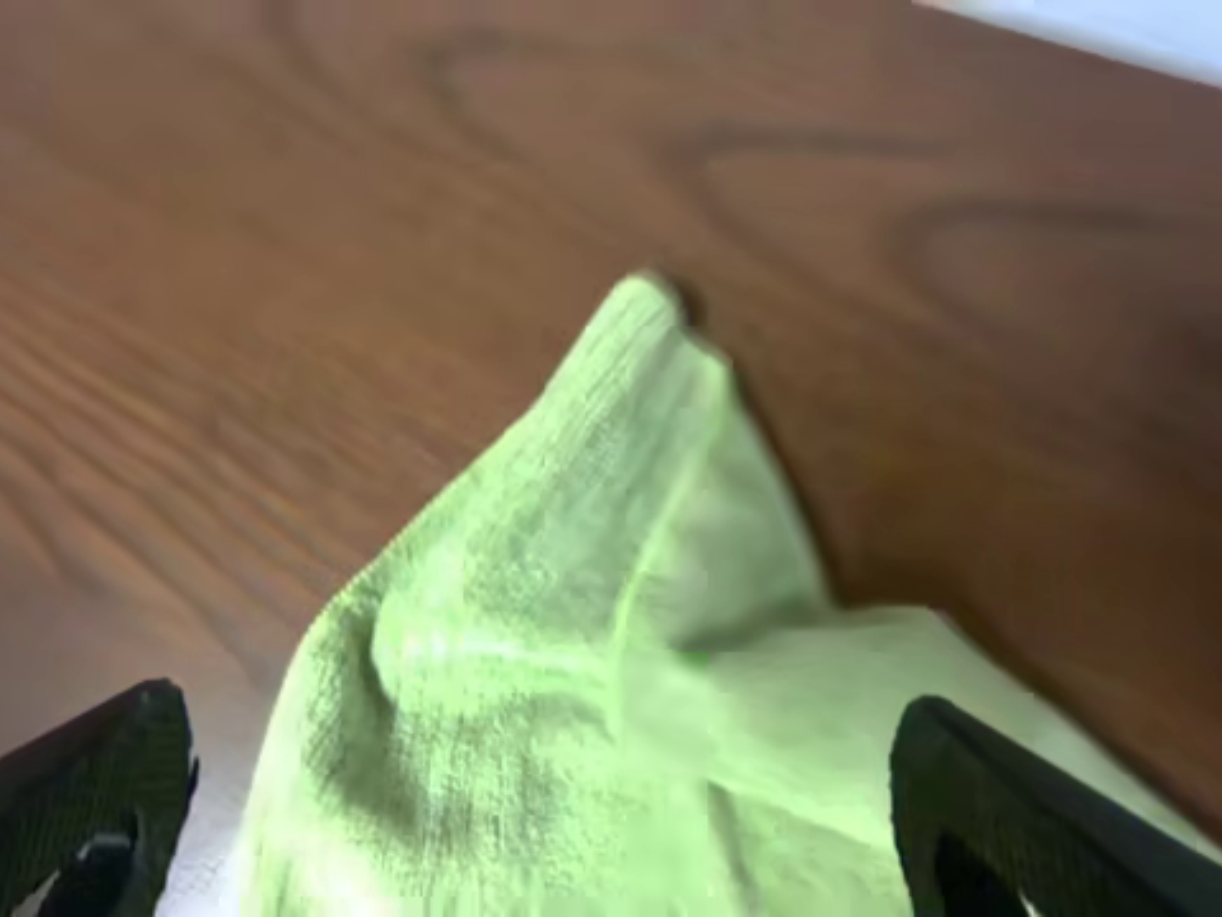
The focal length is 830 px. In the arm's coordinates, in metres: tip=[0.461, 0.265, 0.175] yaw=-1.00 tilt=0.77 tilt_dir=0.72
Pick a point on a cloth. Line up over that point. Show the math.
Cloth: at (591, 699)
Spot straight below the gripper: (617, 748)
Offset right in the picture: about -0.007 m
Offset up in the picture: about 0.014 m
Picture right, in the arm's axes = (cos(yaw), sin(yaw)) = (cos(-1.00), sin(-1.00)) = (0.540, -0.841)
Picture up, in the arm's axes = (-sin(yaw), cos(yaw)) = (0.841, 0.540)
Move = offset right * picture right + offset up * picture up = -0.007 * (0.540, -0.841) + 0.014 * (0.841, 0.540) = (0.008, 0.013) m
Goal = tip + move = (0.461, 0.265) + (0.008, 0.013) = (0.469, 0.278) m
Distance to move = sqrt(0.008^2 + 0.013^2) = 0.015 m
Lined up to begin with (within 0.02 m)? 0.015 < 0.02, so yes
